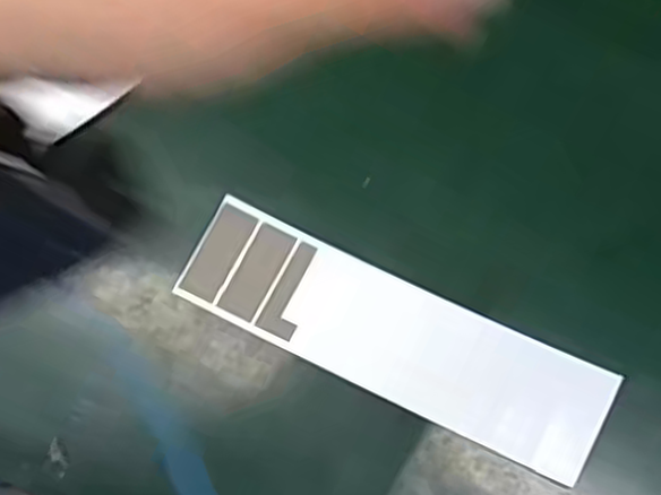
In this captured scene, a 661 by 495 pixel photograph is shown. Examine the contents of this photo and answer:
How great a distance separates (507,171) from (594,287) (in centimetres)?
7.5

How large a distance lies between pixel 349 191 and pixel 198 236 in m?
0.080

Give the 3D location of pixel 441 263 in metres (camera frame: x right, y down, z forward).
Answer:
(0.057, 0.009, 0.426)

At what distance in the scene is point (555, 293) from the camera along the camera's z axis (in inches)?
16.06

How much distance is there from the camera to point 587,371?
1.243 ft

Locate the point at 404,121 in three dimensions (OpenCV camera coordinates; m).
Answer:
(0.039, -0.064, 0.436)

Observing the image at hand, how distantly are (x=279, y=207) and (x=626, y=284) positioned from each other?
7.03 inches

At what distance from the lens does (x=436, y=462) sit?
38.1 centimetres

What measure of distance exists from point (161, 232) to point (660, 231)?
248mm

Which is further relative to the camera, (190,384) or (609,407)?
(190,384)

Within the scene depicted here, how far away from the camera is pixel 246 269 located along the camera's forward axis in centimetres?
42.5

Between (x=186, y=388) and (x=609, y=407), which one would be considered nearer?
(x=609, y=407)

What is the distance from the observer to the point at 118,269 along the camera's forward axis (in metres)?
0.428

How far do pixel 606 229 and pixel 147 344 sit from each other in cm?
23.4

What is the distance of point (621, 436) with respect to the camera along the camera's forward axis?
14.79 inches

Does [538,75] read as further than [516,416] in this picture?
Yes

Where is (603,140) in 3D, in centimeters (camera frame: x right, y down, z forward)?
(13.7, -5.4, 41.5)

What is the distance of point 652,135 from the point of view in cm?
40.7

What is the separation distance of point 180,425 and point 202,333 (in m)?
0.046

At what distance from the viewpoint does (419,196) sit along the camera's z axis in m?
0.432

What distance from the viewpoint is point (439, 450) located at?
15.08 inches
